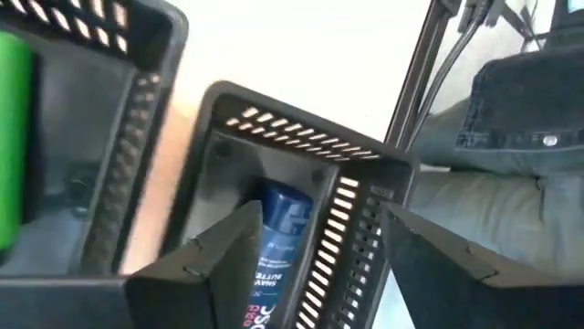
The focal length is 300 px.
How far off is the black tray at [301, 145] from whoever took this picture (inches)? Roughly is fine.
It's roughly 6 in from the lens.
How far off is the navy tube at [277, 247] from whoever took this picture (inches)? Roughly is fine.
It's roughly 6 in from the lens.
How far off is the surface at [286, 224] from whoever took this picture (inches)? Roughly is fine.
It's roughly 6 in from the lens.
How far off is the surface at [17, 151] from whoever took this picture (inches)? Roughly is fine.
It's roughly 4 in from the lens.
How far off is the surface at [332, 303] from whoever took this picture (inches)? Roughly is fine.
It's roughly 7 in from the lens.
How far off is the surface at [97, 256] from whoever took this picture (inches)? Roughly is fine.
It's roughly 5 in from the lens.
